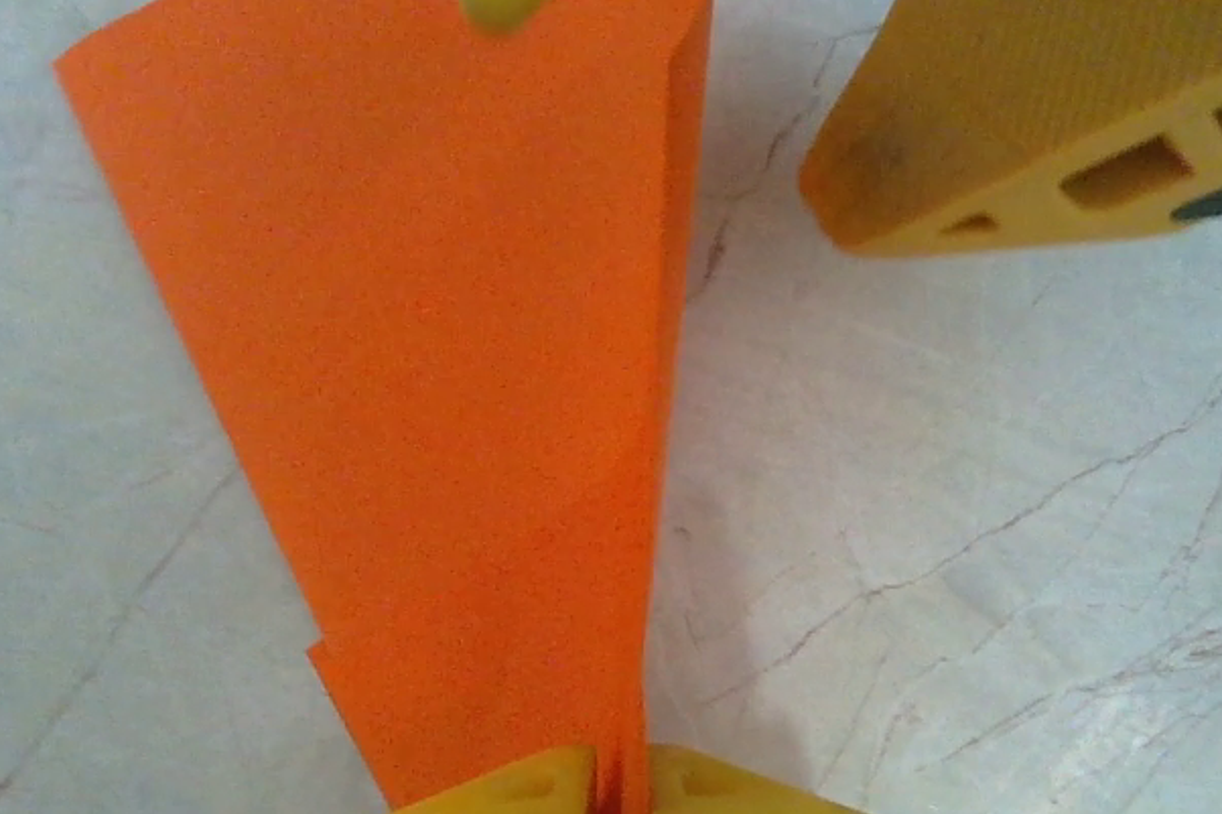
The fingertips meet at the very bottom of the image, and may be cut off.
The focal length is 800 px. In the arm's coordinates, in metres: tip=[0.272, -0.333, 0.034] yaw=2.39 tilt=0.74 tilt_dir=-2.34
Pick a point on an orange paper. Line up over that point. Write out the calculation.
Orange paper: pixel (411, 222)
Where the gripper would land: (613, 780)
Offset right in the picture ~ -0.031 m
Offset up in the picture ~ 0.081 m
Picture right, in the arm's axes = (cos(yaw), sin(yaw)) = (cos(2.39), sin(2.39)) = (-0.731, 0.683)
Picture up, in the arm's axes = (-sin(yaw), cos(yaw)) = (-0.683, -0.731)
Move = offset right * picture right + offset up * picture up = -0.031 * (-0.731, 0.683) + 0.081 * (-0.683, -0.731) = (-0.033, -0.080) m
Goal = tip + move = (0.272, -0.333) + (-0.033, -0.080) = (0.239, -0.413) m
Distance to move = sqrt((-0.033)**2 + (-0.080)**2) = 0.087 m
Lined up before the move (within 0.02 m)? 0.087 >= 0.02, so no
